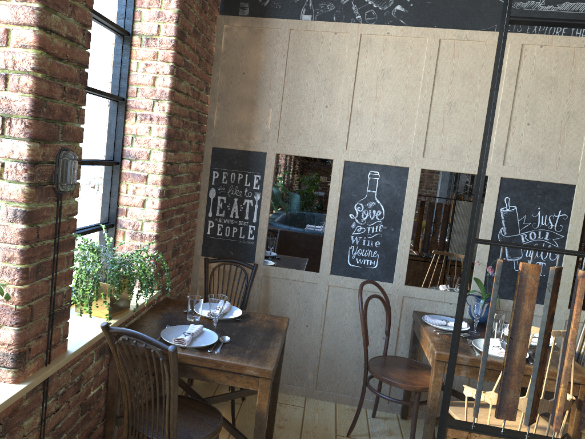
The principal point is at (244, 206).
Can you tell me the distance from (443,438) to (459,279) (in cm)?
183

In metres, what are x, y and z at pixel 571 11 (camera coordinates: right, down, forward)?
(1.96, -1.17, 3.03)

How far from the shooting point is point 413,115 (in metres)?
3.22

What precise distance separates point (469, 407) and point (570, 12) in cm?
238

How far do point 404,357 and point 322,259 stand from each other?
799 millimetres

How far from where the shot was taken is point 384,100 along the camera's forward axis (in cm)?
324

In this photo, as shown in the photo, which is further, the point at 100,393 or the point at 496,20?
the point at 496,20

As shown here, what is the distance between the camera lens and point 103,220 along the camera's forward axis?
271cm

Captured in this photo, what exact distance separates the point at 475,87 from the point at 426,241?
101 cm

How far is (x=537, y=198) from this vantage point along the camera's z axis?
3.13 meters

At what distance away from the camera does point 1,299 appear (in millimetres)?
1561

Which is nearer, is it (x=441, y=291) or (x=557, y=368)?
(x=557, y=368)

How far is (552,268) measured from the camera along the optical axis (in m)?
1.51

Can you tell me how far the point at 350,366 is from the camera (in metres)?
3.41

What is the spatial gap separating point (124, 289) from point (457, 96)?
7.64 feet

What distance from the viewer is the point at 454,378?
330 cm

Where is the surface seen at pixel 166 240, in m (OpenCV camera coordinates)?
(-0.45, 0.20, 2.89)

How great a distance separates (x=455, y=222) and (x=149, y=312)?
198cm

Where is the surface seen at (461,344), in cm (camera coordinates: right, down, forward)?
(117, 74, 270)

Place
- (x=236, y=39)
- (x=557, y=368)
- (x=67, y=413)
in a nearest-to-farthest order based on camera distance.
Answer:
(x=67, y=413) → (x=557, y=368) → (x=236, y=39)

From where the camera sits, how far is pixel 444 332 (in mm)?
2865

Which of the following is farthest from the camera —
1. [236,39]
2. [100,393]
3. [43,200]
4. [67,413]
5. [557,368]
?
[236,39]

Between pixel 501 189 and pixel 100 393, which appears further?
pixel 501 189
